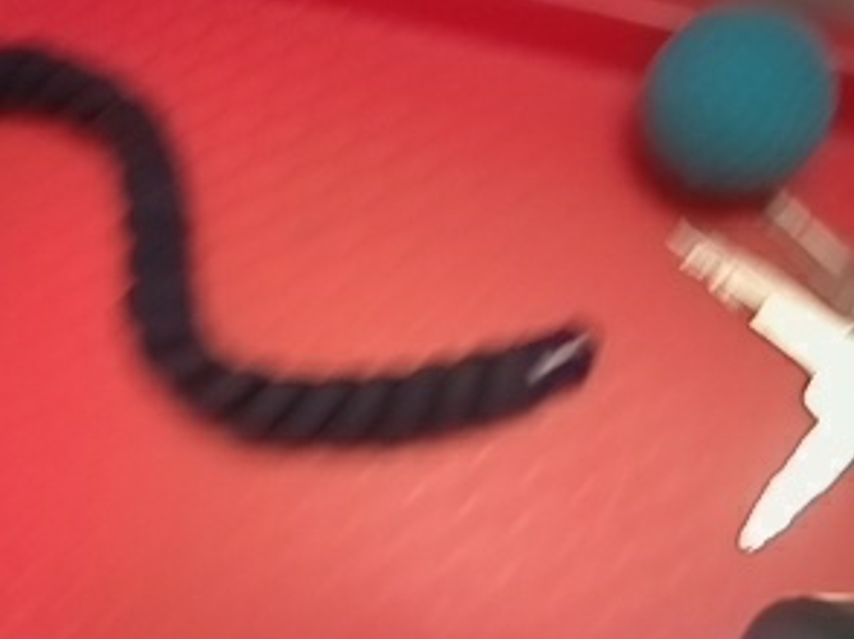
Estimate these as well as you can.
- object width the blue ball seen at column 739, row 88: 40 millimetres
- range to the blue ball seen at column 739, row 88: 198 millimetres
